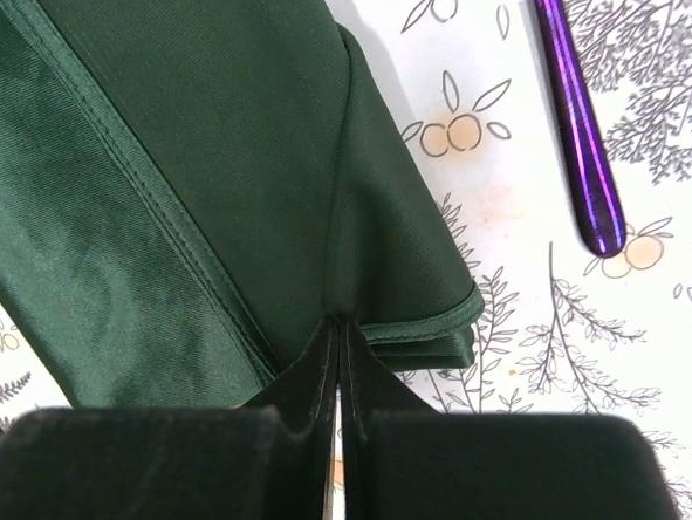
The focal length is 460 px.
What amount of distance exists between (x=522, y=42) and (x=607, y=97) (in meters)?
0.026

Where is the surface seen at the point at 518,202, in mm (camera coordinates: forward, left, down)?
(130, -48, -16)

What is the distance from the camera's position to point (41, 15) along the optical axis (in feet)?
0.426

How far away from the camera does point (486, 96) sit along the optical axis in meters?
0.121

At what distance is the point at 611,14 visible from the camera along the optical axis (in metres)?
0.109

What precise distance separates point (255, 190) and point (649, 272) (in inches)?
4.60

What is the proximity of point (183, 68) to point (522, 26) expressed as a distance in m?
0.091

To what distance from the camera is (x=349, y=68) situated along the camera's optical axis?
123mm

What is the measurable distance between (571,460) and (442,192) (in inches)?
4.20

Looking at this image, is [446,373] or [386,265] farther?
[446,373]

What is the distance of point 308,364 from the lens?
0.337 ft

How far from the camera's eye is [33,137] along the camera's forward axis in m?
0.148

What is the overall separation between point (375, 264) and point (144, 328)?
0.295ft

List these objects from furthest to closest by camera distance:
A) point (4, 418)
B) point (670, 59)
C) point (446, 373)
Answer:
point (4, 418), point (446, 373), point (670, 59)

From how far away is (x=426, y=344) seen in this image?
14.4cm

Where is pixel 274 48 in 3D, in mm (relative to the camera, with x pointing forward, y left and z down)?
(124, 19, -57)

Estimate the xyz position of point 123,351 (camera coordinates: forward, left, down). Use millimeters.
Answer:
(172, 84, 35)

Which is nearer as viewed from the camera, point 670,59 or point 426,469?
point 426,469

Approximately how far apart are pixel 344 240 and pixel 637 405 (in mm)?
109

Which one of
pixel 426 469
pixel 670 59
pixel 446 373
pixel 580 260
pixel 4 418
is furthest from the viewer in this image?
pixel 4 418

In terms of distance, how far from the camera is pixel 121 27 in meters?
0.129

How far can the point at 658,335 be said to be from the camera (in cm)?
13.7
